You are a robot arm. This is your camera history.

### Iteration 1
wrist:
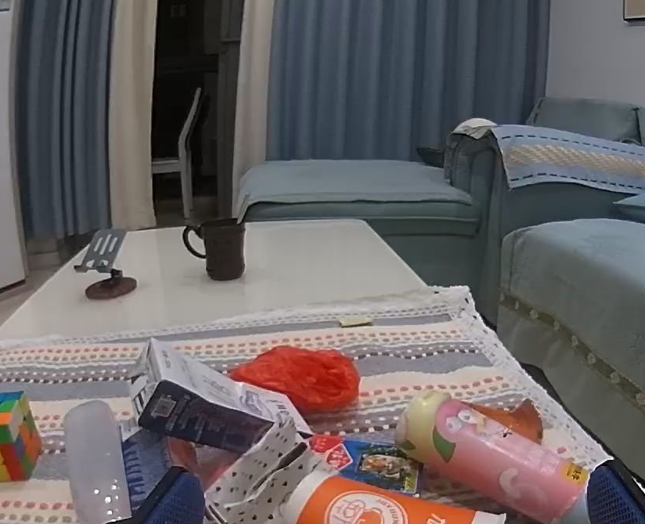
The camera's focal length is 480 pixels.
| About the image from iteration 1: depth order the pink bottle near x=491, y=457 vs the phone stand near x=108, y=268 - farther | the phone stand |
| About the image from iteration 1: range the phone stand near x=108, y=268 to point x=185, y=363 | 0.479 meters |

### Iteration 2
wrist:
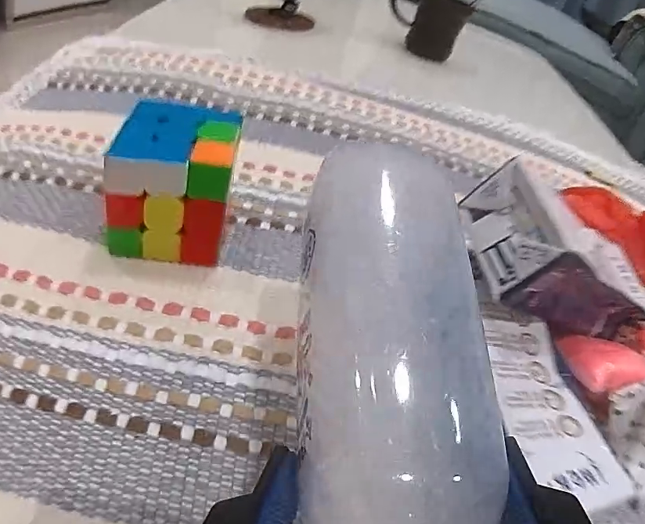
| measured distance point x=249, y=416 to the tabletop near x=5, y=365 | 0.105 meters |
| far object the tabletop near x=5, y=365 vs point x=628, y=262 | point x=628, y=262 |
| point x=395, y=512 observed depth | 0.090 meters |

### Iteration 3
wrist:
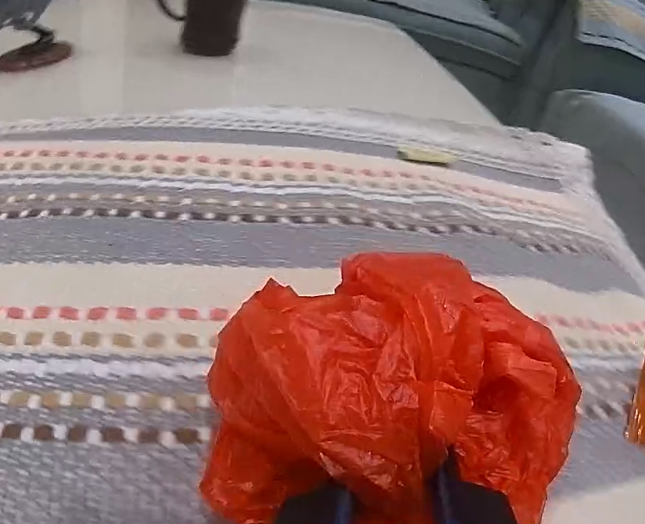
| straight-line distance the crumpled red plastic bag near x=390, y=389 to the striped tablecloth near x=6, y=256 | 0.192 meters |
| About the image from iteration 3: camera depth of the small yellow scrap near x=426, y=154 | 0.347 meters |
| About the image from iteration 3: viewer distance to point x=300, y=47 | 0.567 meters |
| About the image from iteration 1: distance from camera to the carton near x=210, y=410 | 0.297 meters |
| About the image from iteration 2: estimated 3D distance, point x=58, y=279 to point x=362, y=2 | 0.795 meters |
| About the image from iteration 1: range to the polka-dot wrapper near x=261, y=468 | 0.268 meters |
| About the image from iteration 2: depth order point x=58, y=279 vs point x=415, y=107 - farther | point x=415, y=107 |
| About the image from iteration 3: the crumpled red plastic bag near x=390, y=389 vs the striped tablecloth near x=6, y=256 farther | the striped tablecloth |
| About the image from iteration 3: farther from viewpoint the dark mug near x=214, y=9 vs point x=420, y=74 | point x=420, y=74 |
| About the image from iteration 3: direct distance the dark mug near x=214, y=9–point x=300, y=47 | 0.143 meters |
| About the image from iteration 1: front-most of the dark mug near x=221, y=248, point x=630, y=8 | the dark mug near x=221, y=248 |
